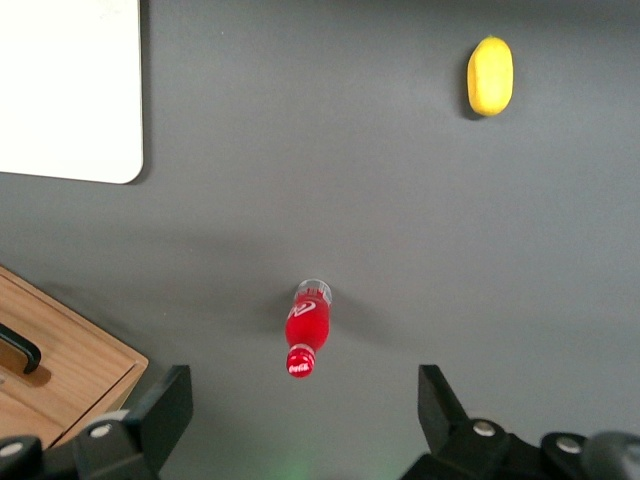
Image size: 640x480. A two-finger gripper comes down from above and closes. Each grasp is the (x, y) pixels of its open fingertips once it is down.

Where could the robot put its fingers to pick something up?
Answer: [[279, 341], [327, 350]]

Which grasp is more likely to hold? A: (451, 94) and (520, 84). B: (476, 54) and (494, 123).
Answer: A

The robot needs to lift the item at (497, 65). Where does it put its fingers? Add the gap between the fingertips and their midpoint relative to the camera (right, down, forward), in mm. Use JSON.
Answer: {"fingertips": [[463, 52], [509, 108]], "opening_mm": 89, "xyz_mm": [196, -193, 462]}

